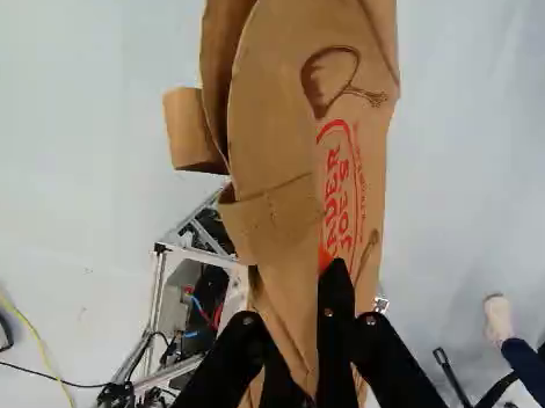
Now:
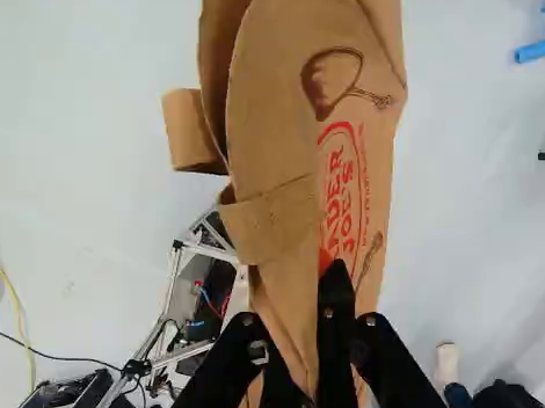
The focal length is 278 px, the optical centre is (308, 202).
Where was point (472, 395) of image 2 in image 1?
[536, 349]
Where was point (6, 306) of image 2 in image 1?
[29, 343]
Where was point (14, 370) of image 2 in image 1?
[55, 406]
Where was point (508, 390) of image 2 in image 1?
out of view
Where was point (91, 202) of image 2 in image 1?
[77, 219]
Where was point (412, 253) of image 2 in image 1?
[430, 200]
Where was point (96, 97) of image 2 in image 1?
[53, 107]
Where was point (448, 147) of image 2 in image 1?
[444, 65]
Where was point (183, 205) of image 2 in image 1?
[169, 202]
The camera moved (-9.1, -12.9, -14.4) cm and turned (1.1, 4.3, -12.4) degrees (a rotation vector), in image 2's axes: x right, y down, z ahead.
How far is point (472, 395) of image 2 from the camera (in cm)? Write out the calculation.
Match in image 1: (536, 349)
Lens distortion: small
With the camera's turn undone = (536, 349) rotated by (-1.1, -4.3, 12.4) degrees = (471, 390)
Shift in y = 390 − 395 = -5 px, too small to triangulate
Estimated depth ≈ 159.4 cm
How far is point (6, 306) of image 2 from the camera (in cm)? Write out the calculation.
Match in image 1: (29, 343)
Lens distortion: too large to triangulate
Estimated depth ≈ 144.2 cm
